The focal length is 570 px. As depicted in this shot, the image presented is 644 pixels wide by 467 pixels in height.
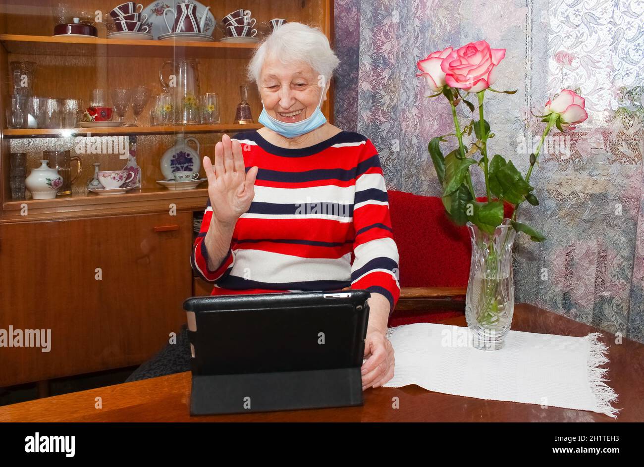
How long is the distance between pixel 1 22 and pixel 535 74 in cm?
192

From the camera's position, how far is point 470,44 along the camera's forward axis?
106 centimetres

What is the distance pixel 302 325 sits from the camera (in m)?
0.81

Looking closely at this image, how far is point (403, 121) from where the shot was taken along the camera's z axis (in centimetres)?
233

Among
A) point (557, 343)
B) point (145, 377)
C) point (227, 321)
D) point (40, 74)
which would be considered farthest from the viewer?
point (40, 74)

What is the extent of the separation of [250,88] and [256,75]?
1.19m

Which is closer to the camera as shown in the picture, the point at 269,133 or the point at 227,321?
the point at 227,321

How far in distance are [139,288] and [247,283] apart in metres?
1.09

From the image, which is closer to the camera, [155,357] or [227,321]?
[227,321]

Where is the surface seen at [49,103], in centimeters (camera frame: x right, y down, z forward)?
(-108, -51, 226)

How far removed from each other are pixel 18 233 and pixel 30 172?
0.26 metres

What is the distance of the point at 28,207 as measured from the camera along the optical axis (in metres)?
2.17

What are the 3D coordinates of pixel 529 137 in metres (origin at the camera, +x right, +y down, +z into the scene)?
(0.61, -0.28, 1.67)

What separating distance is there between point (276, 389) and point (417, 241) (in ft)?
3.34

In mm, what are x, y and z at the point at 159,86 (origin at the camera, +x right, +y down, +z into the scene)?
(-707, -640, 2479)

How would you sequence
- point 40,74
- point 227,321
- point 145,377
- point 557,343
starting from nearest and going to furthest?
1. point 227,321
2. point 557,343
3. point 145,377
4. point 40,74

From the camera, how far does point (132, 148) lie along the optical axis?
244cm

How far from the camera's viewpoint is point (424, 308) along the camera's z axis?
5.23 feet

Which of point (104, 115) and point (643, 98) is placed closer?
point (643, 98)

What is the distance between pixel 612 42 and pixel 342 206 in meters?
0.76

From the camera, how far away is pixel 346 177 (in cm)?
146

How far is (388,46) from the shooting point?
241 centimetres

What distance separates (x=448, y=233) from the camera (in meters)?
1.74
